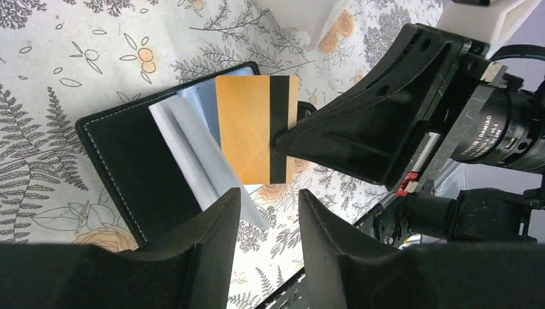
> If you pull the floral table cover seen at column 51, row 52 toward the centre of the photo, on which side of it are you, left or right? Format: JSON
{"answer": "right"}
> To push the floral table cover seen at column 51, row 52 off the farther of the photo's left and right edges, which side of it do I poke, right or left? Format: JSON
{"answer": "left"}
